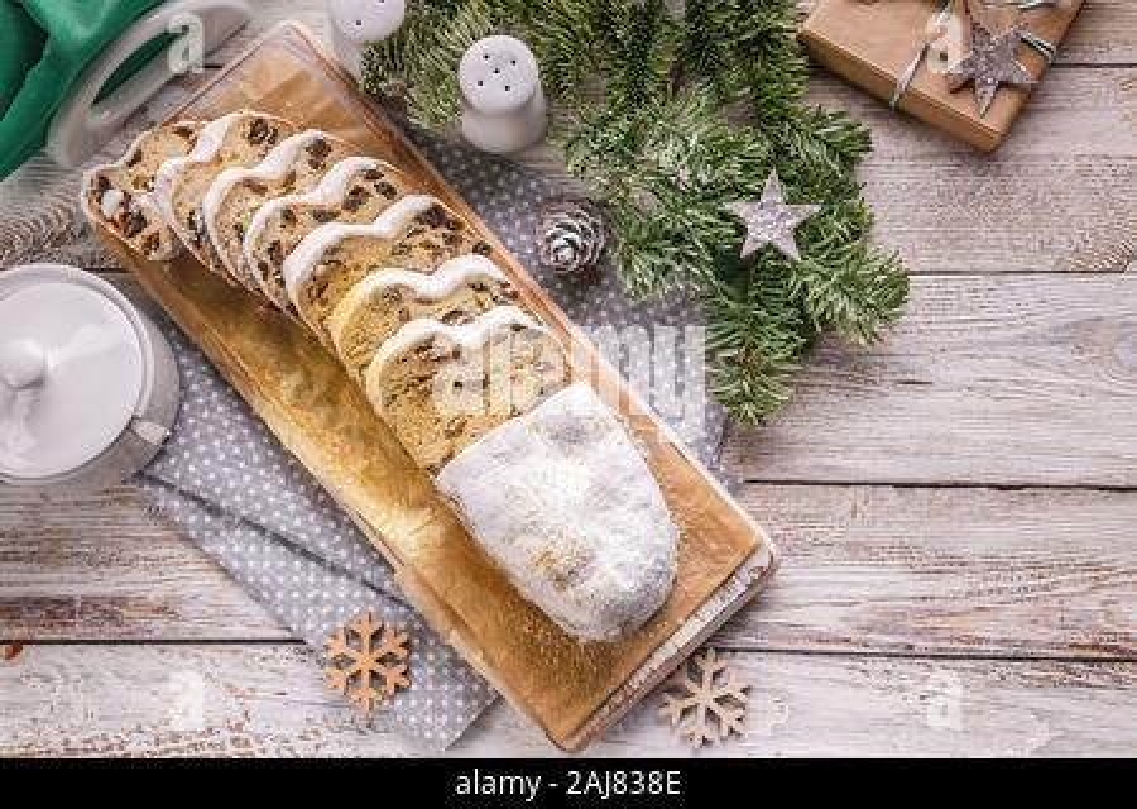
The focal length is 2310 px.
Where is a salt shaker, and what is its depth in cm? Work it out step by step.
Location: (501, 97)
Edge pixels: (493, 36), (509, 152)
Size in the image = sqrt((509 - 493)**2 + (152 - 36)**2) = 117 px
Physical size ~ 5.9 cm
Depth = focal length * physical size / size in the image = 2310 * 5.9 / 117 = 116.5 cm
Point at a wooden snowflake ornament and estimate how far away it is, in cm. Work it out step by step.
Location: (367, 661)
Edge pixels: (367, 613), (367, 716)
Size in the image = 716 - 613 = 103 px
Physical size ~ 5.4 cm
Depth = focal length * physical size / size in the image = 2310 * 5.4 / 103 = 121.1 cm
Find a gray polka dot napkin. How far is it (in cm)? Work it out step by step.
Location: (312, 527)
Edge pixels: (241, 582), (620, 289)
Size in the image = sqrt((620 - 241)**2 + (582 - 289)**2) = 479 px
Physical size ~ 25.2 cm
Depth = focal length * physical size / size in the image = 2310 * 25.2 / 479 = 121.5 cm
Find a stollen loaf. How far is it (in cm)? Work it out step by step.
Location: (423, 350)
Edge pixels: (200, 127), (670, 592)
Size in the image = sqrt((670 - 200)**2 + (592 - 127)**2) = 661 px
Physical size ~ 32.6 cm
Depth = focal length * physical size / size in the image = 2310 * 32.6 / 661 = 113.9 cm
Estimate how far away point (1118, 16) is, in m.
1.216
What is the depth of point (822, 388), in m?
1.212
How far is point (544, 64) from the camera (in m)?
1.174
